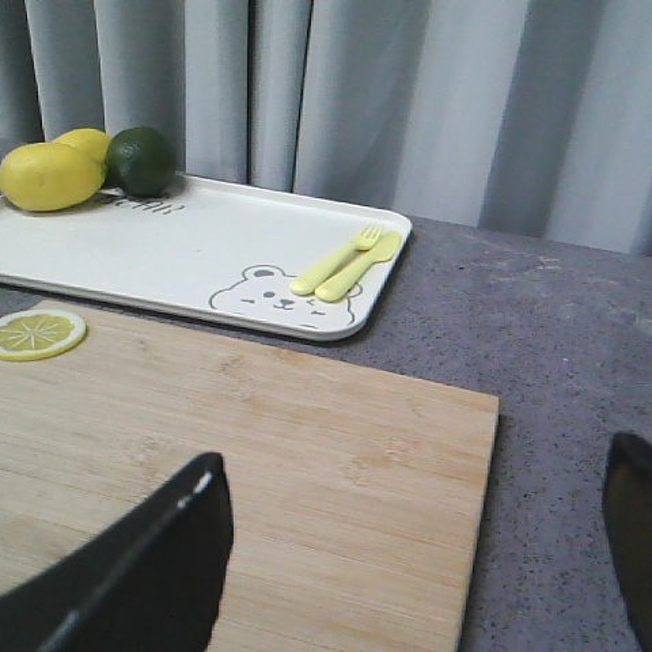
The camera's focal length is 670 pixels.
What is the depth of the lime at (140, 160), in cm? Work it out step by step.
Real span ≈ 6.9 cm
Endpoints: (140, 127), (140, 196)
Span in pixels = 196 - 127 = 69 px
Depth = focal length · real span / span in pixels = 670 · 6.9 / 69 = 67.0 cm
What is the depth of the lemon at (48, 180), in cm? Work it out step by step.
Real span ≈ 6.2 cm
Endpoints: (48, 143), (48, 209)
Span in pixels = 209 - 143 = 66 px
Depth = focal length · real span / span in pixels = 670 · 6.2 / 66 = 62.9 cm
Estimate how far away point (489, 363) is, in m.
0.497
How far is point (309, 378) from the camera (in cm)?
42.5
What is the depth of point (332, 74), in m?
0.709
